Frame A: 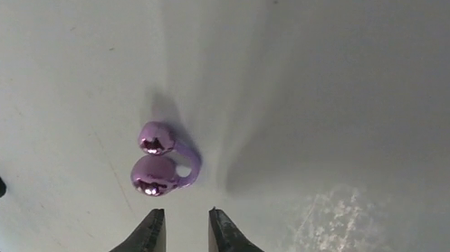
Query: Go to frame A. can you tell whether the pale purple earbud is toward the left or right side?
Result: left
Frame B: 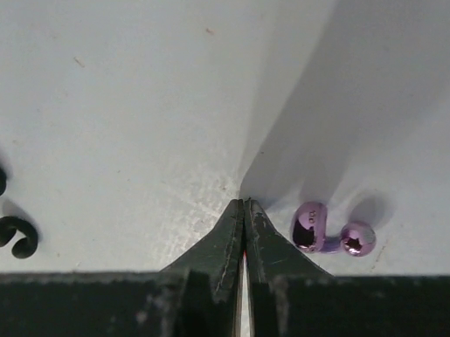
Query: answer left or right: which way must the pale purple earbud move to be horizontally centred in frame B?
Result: left
